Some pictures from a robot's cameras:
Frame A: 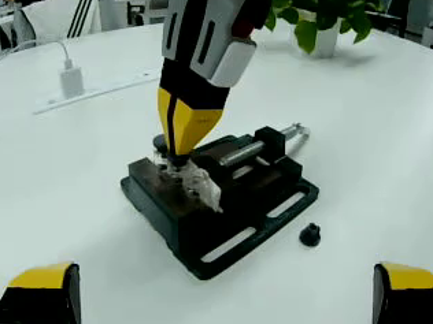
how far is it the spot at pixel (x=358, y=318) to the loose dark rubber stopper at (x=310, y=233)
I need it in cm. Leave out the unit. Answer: 8.3
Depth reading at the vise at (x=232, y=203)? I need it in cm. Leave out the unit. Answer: 22.8
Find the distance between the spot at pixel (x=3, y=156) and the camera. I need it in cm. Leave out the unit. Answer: 31.0
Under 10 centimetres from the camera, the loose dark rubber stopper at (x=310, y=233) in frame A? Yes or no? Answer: No.
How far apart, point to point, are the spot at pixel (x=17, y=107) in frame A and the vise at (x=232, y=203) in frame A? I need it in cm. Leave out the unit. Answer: 44.6
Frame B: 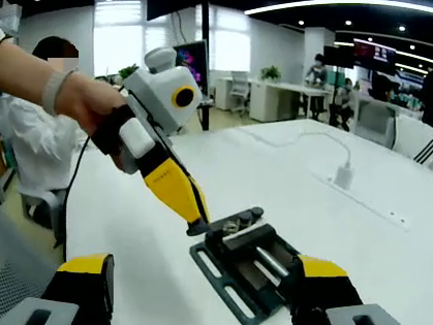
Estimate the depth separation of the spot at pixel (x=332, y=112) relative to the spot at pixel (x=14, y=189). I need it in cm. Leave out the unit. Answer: 227.7
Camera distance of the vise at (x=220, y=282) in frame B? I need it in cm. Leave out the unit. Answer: 25.1
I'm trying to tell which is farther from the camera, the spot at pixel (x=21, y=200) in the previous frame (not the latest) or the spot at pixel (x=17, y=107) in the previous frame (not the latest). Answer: spot at pixel (x=17, y=107) in the previous frame (not the latest)
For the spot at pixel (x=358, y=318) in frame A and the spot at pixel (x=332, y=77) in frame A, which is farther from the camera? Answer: spot at pixel (x=332, y=77) in frame A
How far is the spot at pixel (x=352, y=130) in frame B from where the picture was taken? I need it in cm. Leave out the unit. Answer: 182.8
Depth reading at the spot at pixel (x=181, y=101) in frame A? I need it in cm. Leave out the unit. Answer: 18.4
